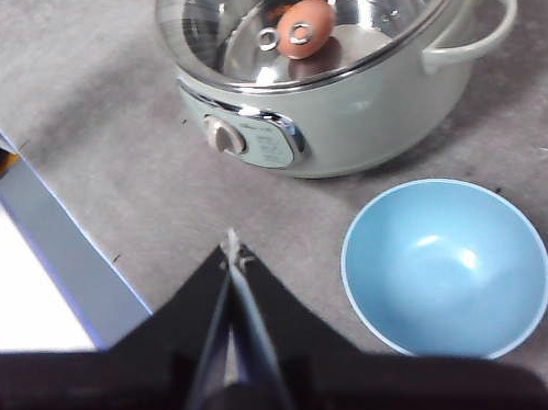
Does a move to the right take the gripper away from the bowl located at 447,271? No
Straight-line from the fingertips, is the brown egg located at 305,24 further than 70 centimetres away? No
which way does the brown egg move in the image to get to the bowl located at 447,271, up or down? Down
